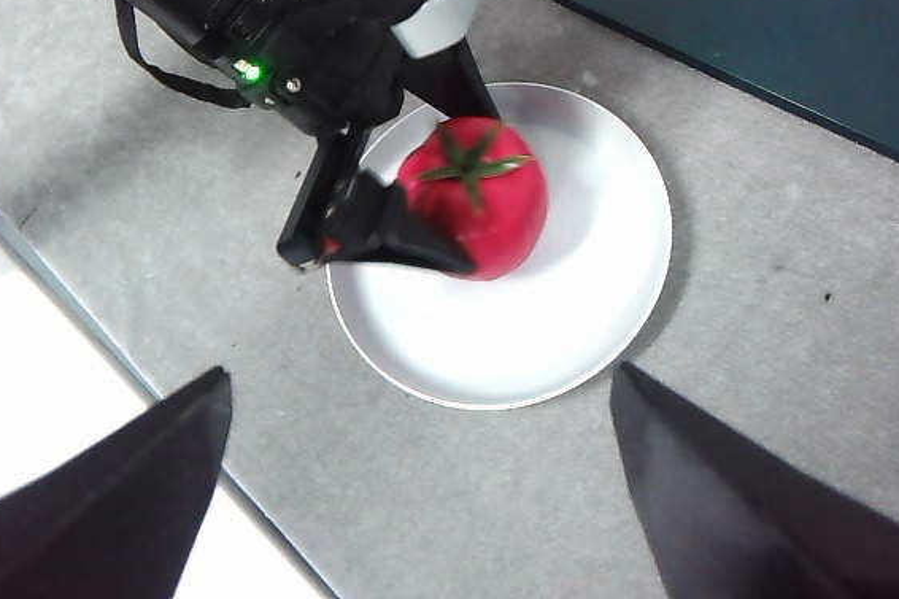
Would the tomato make it through a 4 centimetres-wide passage? True or false? False.
Depth reading at the tomato, in cm? 32.9 centimetres.
